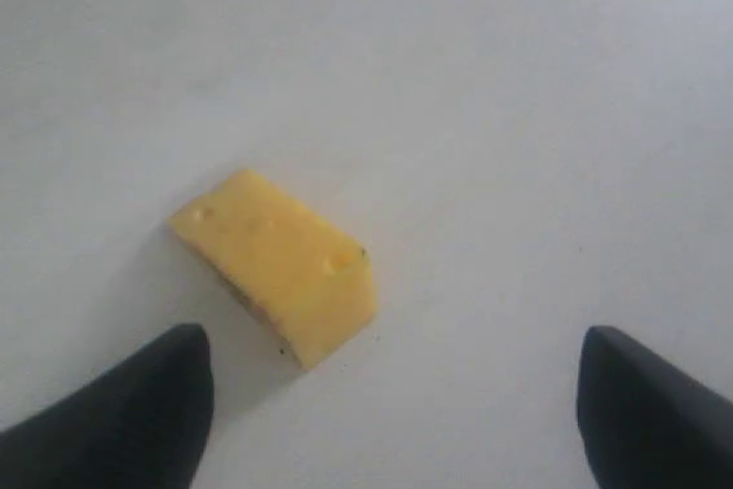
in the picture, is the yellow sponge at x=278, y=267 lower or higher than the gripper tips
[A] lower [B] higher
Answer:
B
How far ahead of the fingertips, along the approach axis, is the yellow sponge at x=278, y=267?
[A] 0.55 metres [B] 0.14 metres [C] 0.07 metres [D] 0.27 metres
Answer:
C
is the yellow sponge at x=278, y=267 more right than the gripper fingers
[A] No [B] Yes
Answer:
A
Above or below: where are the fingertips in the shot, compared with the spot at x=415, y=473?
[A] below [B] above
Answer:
B
